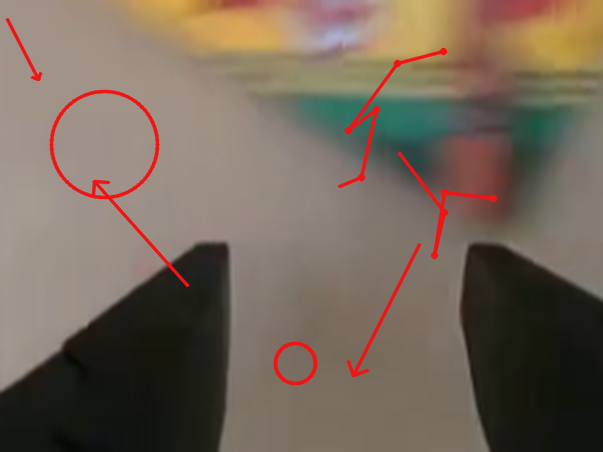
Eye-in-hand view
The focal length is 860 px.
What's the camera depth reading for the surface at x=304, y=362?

14.1 cm

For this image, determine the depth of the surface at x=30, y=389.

6.8 cm

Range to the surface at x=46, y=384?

6.9 cm

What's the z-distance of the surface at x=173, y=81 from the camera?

14.5 cm

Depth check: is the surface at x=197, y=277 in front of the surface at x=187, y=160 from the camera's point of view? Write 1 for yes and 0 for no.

1

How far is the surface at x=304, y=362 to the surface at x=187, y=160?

3.8 cm

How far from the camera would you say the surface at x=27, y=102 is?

14.9 cm

